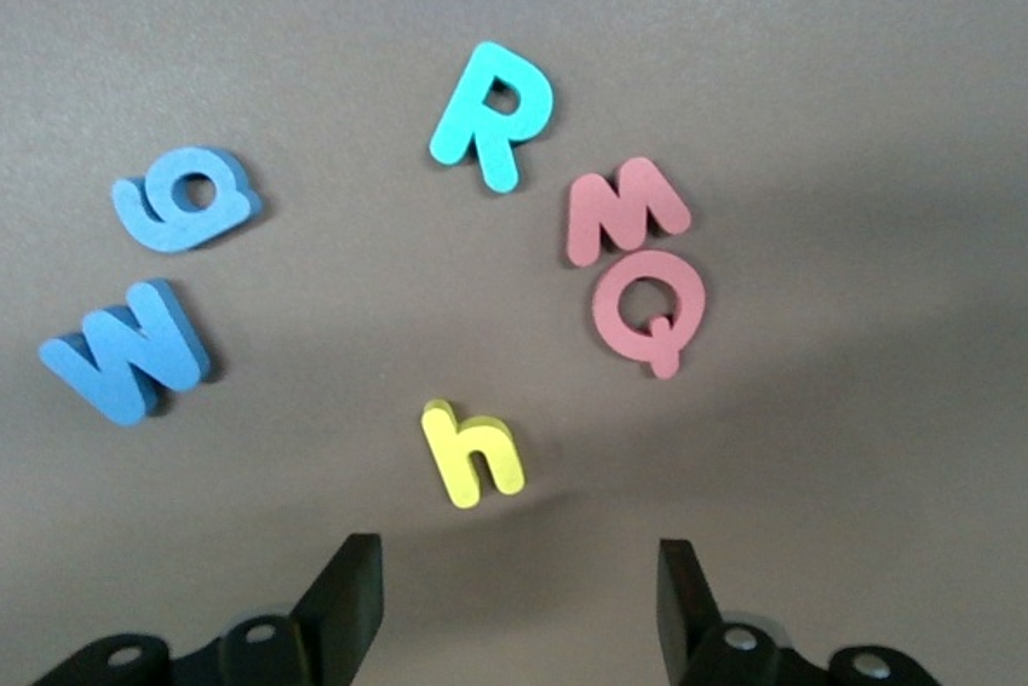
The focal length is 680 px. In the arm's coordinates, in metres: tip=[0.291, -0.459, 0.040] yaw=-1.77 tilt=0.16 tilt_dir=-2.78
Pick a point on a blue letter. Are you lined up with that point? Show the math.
Blue letter: pixel (141, 343)
Where the gripper would land: (514, 492)
Offset right in the image ≈ -0.102 m
Offset up in the image ≈ 0.055 m
Image right, in the arm's axes = (cos(yaw), sin(yaw)) = (cos(-1.77), sin(-1.77)) = (-0.198, -0.980)
Image up, in the arm's axes = (-sin(yaw), cos(yaw)) = (0.980, -0.198)
Move = offset right × image right + offset up × image up = -0.102 × (-0.198, -0.980) + 0.055 × (0.980, -0.198) = (0.074, 0.089) m
New position = tip + move = (0.291, -0.459) + (0.074, 0.089) = (0.365, -0.370) m
Length of the move = √(0.074² + 0.089²) = 0.116 m
Lined up (within 0.02 m)? 0.116 ≥ 0.02, so no
